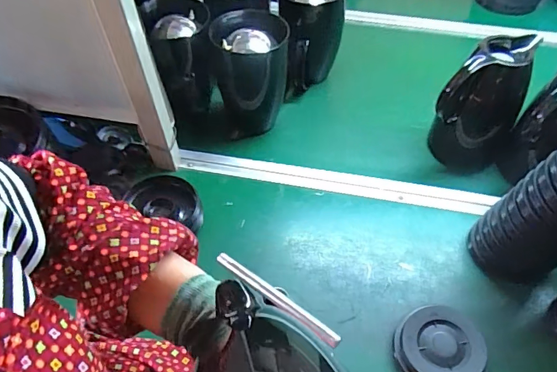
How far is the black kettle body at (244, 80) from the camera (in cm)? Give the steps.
Endpoints: (248, 9), (248, 136)
Actual span ≈ 22.8 cm
Span in the image = 136 − 9 = 127 px
Focal length ≈ 420 px
Distance from the camera = focal length × actual span / span in the image = 420 × 22.8 / 127 = 75.4 cm
